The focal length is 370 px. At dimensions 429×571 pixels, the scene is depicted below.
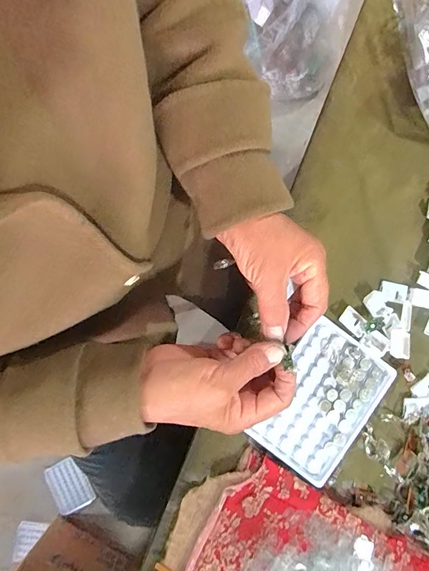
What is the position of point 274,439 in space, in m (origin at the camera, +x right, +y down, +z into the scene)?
(0.057, 0.143, 0.348)

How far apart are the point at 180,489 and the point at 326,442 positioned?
5.57 inches

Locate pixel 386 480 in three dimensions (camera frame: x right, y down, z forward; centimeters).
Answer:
(16.5, 18.5, 34.7)

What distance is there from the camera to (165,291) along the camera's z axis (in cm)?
41.9

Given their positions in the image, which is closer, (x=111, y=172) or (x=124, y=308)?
(x=111, y=172)

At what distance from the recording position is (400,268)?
36.3cm

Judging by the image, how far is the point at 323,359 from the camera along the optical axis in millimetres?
349

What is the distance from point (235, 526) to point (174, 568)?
2.45 inches

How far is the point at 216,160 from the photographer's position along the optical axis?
0.263m

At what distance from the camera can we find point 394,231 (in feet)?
1.200

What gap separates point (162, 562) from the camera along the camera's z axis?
342 millimetres

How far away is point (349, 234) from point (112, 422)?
27.4cm

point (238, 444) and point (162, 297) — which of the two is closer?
point (238, 444)

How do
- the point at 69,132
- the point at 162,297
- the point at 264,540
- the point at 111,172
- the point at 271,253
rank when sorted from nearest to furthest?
the point at 69,132, the point at 111,172, the point at 271,253, the point at 264,540, the point at 162,297

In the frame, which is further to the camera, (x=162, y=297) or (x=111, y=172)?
(x=162, y=297)

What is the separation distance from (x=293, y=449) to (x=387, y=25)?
0.454m

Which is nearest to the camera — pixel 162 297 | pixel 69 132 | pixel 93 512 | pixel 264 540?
pixel 69 132

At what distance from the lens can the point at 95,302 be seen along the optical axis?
0.916 ft

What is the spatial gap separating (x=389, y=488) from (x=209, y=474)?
0.171m

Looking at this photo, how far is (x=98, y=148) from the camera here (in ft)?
0.754

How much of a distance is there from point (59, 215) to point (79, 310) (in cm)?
7.6

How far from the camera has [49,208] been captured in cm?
22.2

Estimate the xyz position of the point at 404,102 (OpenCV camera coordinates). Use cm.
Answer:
(20.5, -19.8, 37.6)
